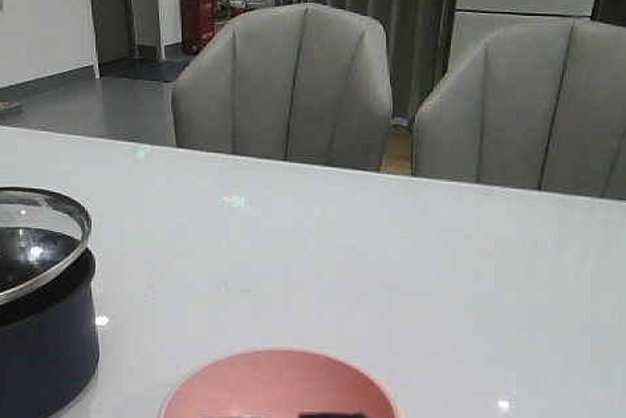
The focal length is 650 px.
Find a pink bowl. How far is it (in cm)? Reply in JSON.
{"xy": [276, 385], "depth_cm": 42.9}
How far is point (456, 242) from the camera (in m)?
0.723
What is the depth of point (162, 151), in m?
1.014
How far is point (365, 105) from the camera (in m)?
1.309
